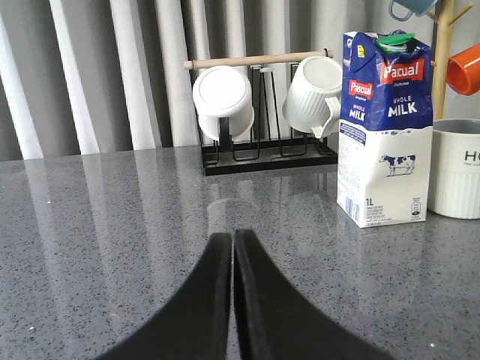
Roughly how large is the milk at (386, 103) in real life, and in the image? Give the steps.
True span ≈ 19.3 cm
Edge pixels: (382, 225), (389, 35)
Span in the image = sqrt((389 - 382)^2 + (225 - 35)^2) = 190 px
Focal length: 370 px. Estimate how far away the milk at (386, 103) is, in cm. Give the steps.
Depth = focal length * true span / span in the image = 370 * 19.3 / 190 = 37.6 cm
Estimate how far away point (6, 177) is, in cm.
64.7
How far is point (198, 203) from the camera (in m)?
0.481
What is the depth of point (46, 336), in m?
0.277
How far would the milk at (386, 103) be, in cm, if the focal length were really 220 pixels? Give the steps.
Depth = focal length * true span / span in the image = 220 * 19.3 / 190 = 22.3 cm
